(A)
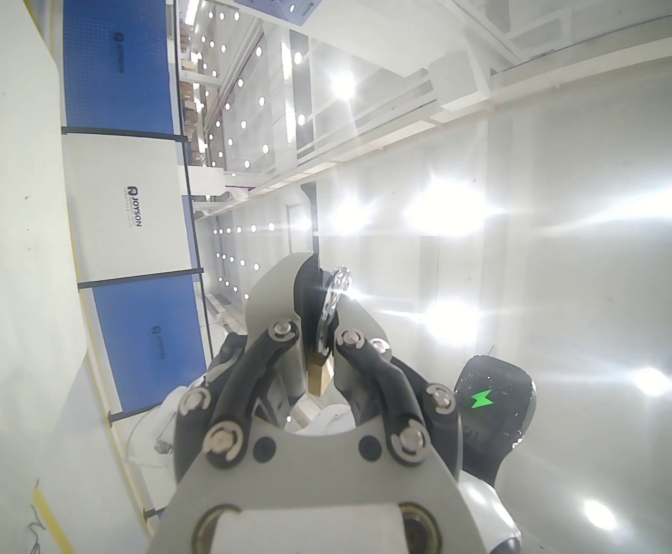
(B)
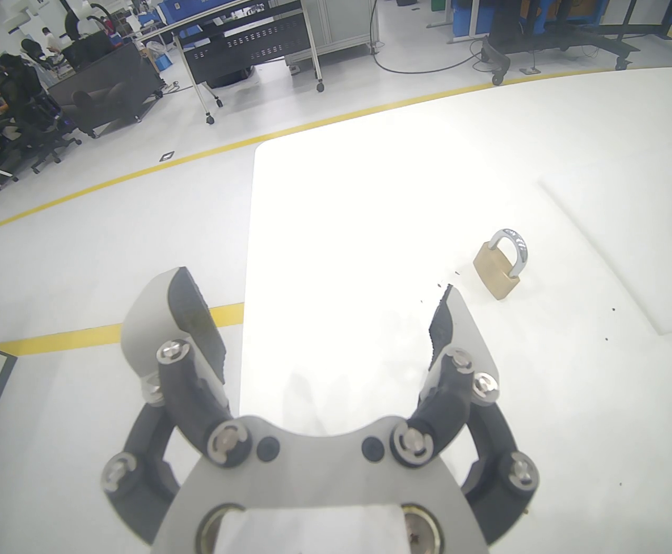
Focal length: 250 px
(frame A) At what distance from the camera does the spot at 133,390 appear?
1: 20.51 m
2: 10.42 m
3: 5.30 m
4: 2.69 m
4
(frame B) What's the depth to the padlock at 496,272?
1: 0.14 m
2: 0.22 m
2
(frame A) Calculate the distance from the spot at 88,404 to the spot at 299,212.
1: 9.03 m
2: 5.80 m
2
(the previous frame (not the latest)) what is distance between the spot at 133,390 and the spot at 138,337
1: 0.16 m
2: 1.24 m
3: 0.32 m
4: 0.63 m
4
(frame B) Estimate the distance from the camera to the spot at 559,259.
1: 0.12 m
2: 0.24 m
2
